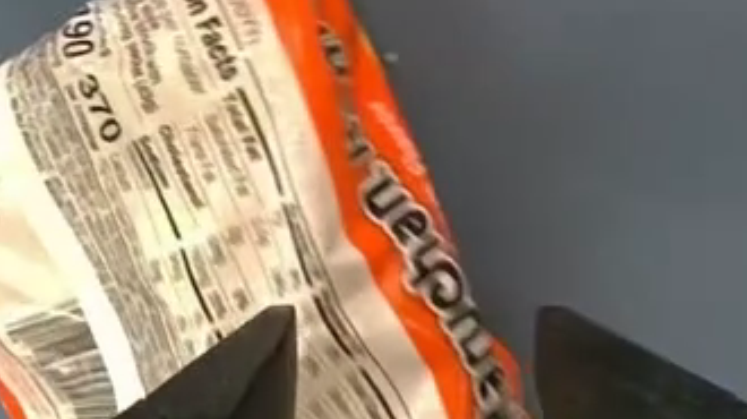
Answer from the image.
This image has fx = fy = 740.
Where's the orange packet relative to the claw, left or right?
Left.
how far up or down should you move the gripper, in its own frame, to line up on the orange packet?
Up by 0.4 inches.
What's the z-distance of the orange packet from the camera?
4.8 inches.
